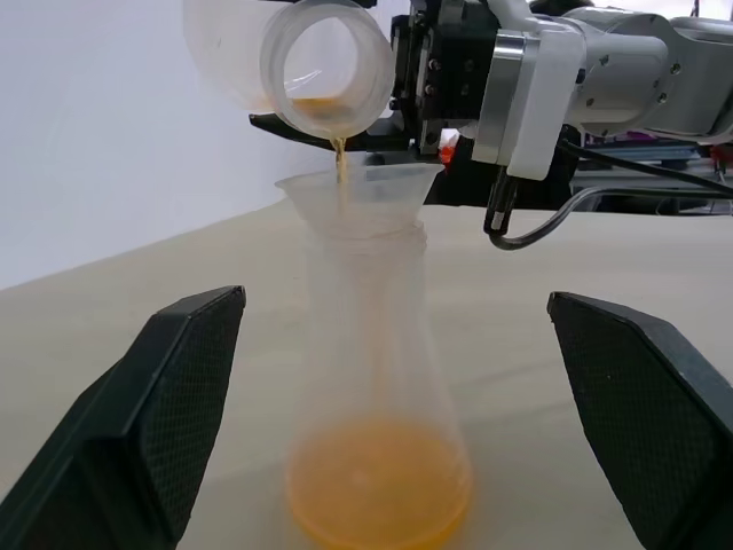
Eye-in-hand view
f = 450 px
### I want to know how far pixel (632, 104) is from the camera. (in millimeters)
212 mm.

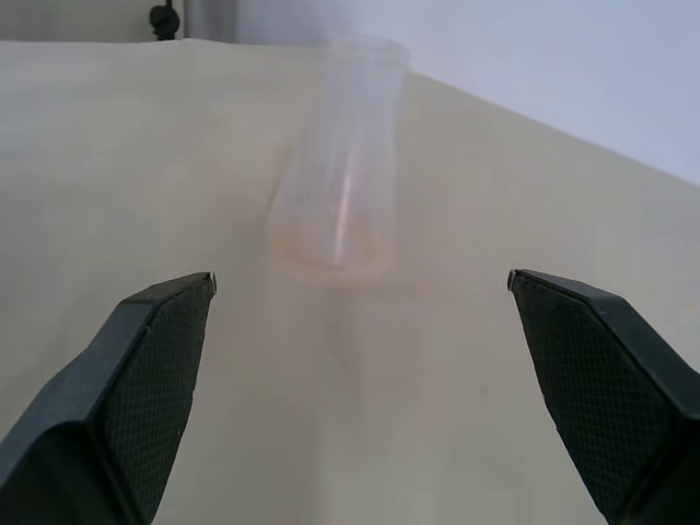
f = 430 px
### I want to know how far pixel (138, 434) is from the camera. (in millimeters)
64 mm.

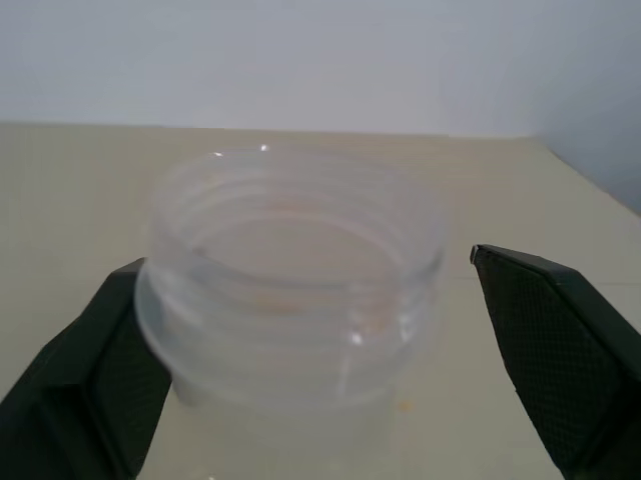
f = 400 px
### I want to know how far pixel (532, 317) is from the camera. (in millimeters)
76 mm.

